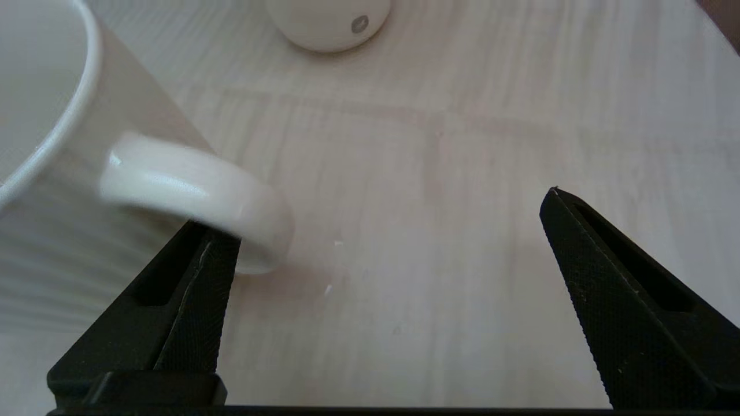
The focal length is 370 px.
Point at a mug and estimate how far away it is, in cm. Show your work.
Pixel: (325, 25)
Opposite edges: (277, 26), (380, 26)
Apparent size = 380 − 277 = 103 px
Real size ≈ 5.5 cm
Depth = focal length × real size ÷ apparent size = 370 × 5.5 ÷ 103 = 19.8 cm
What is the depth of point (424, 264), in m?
0.15
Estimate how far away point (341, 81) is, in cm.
19.5
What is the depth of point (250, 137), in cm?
18.5
